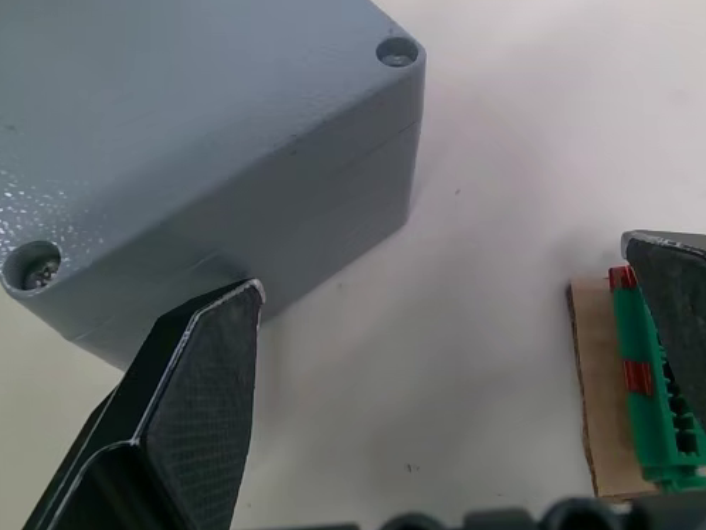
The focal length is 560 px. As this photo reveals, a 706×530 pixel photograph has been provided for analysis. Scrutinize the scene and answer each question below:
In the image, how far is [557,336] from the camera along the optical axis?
130 millimetres

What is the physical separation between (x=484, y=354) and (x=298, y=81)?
75 mm

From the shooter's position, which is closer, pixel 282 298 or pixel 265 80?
pixel 265 80

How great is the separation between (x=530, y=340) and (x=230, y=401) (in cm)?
7.3

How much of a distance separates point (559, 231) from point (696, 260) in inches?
2.48

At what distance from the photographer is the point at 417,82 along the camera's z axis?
9.3 cm

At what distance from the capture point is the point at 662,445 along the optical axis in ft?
0.342

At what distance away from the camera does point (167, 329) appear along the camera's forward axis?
85mm

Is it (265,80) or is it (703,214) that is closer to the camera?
(265,80)

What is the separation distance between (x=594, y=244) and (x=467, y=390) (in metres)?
0.050

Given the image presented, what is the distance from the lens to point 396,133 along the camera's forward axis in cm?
10.1

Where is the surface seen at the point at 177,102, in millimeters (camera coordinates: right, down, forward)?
(-27, -25, 88)

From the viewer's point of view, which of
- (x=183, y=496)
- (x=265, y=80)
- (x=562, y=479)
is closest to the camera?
(x=183, y=496)

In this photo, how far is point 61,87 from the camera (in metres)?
0.090

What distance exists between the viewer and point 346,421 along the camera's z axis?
12.0 centimetres

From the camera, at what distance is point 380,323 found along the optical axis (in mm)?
130

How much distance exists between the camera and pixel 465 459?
0.386 feet

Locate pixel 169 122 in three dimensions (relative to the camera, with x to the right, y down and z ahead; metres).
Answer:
(-0.028, -0.022, 0.086)

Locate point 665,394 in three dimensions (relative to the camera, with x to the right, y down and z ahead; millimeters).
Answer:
(62, 26, 107)

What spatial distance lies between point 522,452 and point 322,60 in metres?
0.089

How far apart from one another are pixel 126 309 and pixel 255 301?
24mm

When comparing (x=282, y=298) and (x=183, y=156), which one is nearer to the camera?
(x=183, y=156)

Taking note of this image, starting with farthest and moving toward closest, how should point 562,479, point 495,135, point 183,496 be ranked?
1. point 495,135
2. point 562,479
3. point 183,496
